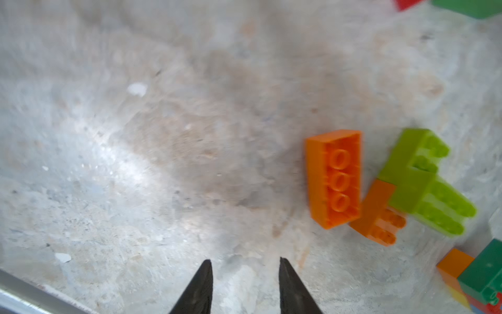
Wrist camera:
In a left-right flipped copy of this image, is the green brick at column 419, row 152 to the left or right of the gripper?
Answer: left
To make the green brick at column 419, row 152's bounding box enclose the orange lego brick at column 333, row 149 as well, do you extend it on the right or left side?
Answer: left
